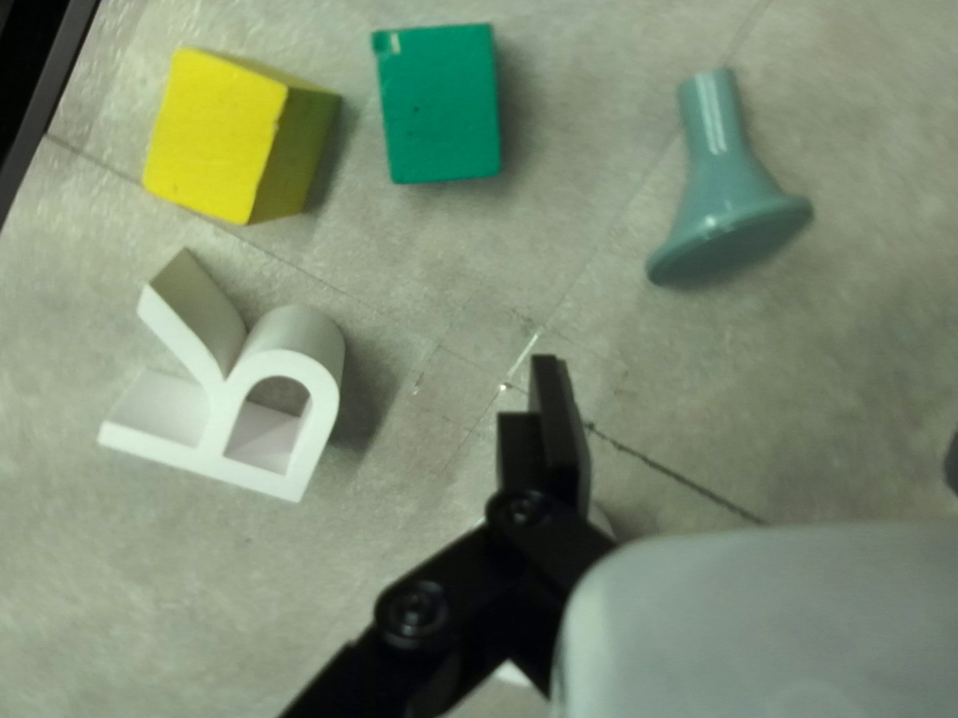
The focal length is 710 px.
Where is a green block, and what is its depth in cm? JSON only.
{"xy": [439, 106], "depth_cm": 19.5}
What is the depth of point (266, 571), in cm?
29.0
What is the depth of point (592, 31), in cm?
22.3
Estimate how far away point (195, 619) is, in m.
0.296
